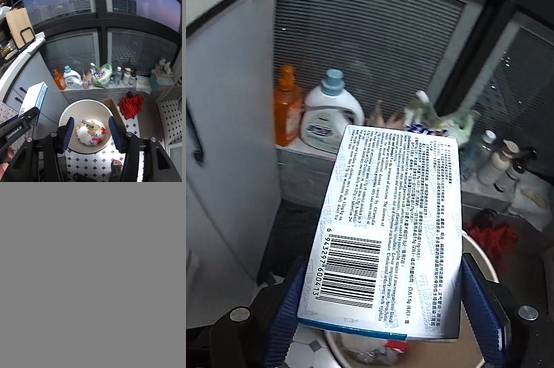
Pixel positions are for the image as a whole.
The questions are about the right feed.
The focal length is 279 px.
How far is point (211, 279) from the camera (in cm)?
44.0
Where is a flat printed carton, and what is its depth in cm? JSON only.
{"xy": [395, 225], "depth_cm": 11.9}
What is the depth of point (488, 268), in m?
0.36
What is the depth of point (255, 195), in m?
0.67
